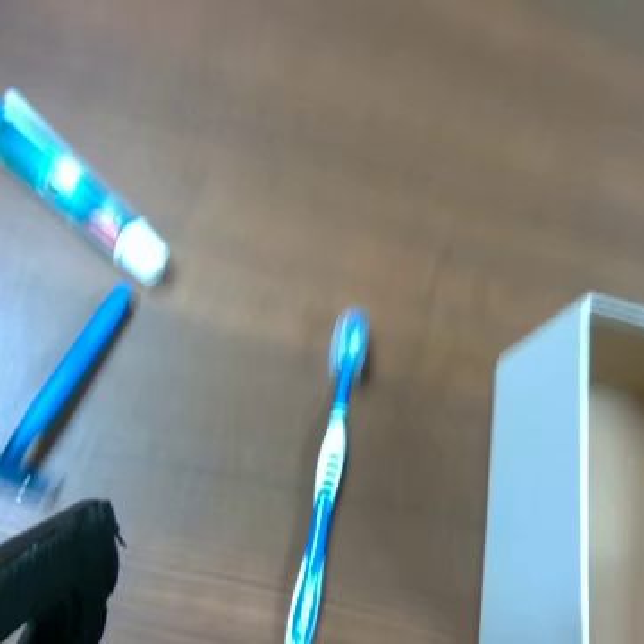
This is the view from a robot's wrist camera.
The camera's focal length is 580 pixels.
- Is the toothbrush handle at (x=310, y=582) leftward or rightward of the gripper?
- Left
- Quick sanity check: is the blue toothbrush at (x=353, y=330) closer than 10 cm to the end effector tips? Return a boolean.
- False
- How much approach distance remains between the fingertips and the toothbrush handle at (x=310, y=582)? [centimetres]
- About 13.4 cm
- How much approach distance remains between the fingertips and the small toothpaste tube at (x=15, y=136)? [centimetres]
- About 27.2 cm
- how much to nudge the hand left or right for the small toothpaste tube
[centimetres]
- Left 22.0 cm
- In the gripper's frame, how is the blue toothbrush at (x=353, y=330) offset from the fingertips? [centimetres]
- Left 2.6 cm; down 7.9 cm; forward 23.0 cm
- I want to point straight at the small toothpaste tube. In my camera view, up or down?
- Up
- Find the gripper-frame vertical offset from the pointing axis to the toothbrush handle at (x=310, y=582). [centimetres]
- Down 17.3 cm
